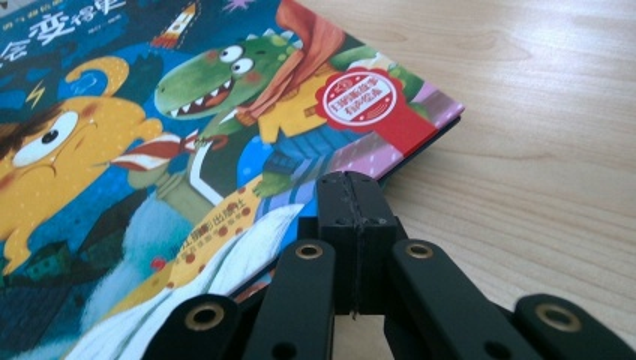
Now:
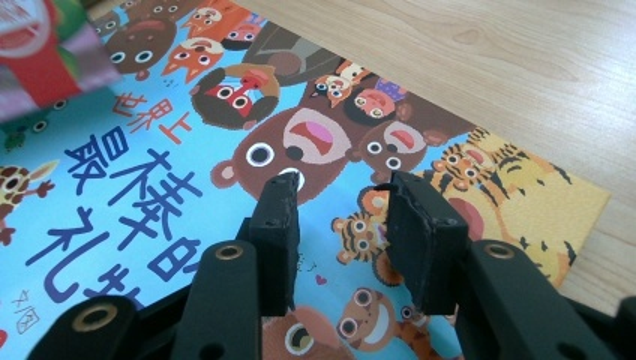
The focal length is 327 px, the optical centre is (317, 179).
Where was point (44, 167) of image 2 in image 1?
out of view
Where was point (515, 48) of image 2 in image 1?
[360, 25]
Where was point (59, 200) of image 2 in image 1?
out of view
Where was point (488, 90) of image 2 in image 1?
hidden
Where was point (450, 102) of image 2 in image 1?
hidden
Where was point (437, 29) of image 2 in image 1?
hidden
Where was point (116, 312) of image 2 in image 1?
on the gripper
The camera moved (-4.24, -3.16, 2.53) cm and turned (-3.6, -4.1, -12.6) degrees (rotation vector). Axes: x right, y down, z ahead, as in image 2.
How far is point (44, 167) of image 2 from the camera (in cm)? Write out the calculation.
In image 1: out of view, so can't triangulate
Depth: about 14.4 cm
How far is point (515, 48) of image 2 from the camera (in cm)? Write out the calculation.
In image 1: (360, 25)
Lens distortion: small
Corrected for the turn = (360, 25) rotated by (3.6, 4.1, 12.6) degrees = (422, 13)
Parallax in x = 422 - 515 = -93 px
Pixels from centre = 422 - 317 = 105 px
Depth = (focal length * move right - pixels from centre * move ahead) / parallax = (327 * (-4.24) - 105 * 2.53) / (-93) = (-1386.48 - 265.65) / (-93) = -1652.13 / (-93) = 17.8 cm
